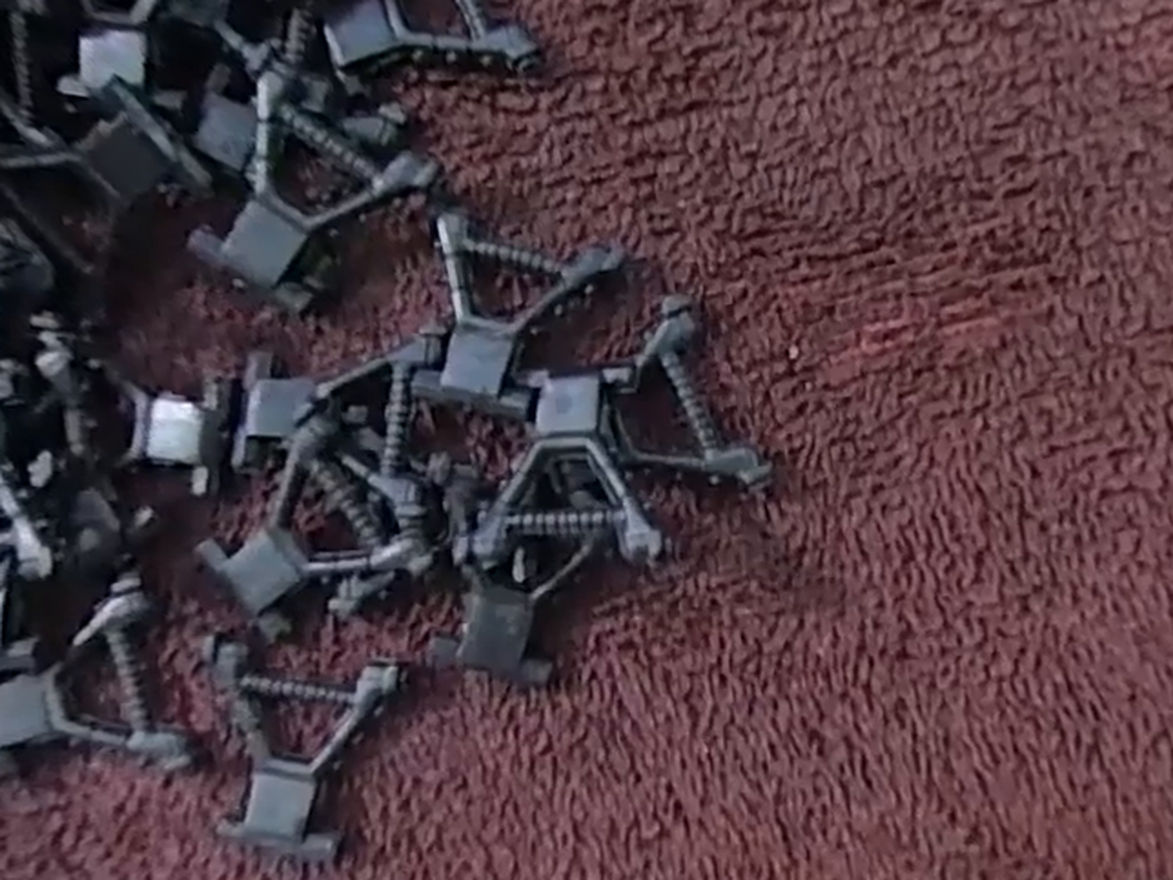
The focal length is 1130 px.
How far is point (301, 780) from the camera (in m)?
0.11
